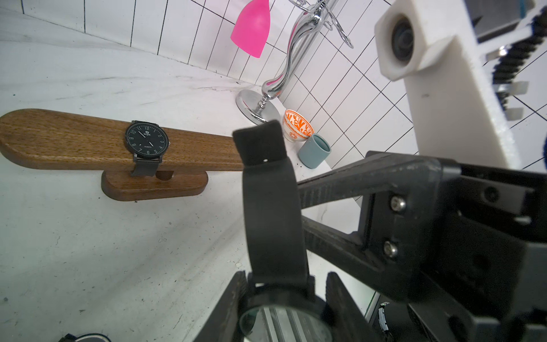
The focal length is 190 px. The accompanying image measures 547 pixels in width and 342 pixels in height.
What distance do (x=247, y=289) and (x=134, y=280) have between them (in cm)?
19.3

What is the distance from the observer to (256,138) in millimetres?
77

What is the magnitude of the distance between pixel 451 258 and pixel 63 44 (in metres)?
0.557

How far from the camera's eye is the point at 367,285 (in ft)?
0.316

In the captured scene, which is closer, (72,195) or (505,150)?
(505,150)

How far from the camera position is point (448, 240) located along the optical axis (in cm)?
8.4

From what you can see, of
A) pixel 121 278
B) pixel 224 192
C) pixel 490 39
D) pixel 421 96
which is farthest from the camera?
pixel 224 192

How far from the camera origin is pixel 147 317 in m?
0.191

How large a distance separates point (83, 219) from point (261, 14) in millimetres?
482

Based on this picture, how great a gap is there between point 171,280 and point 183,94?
36.7 cm

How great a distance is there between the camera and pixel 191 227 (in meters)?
0.270

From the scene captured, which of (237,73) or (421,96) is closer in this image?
(421,96)

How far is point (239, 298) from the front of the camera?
0.078 m

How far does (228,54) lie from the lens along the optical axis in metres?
0.609

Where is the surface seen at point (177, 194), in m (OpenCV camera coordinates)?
(-0.154, 0.032, 0.280)

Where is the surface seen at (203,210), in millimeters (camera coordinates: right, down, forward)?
(-123, 56, 295)

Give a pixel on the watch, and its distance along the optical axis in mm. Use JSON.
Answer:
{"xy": [272, 213], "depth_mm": 72}

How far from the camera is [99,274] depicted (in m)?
0.189
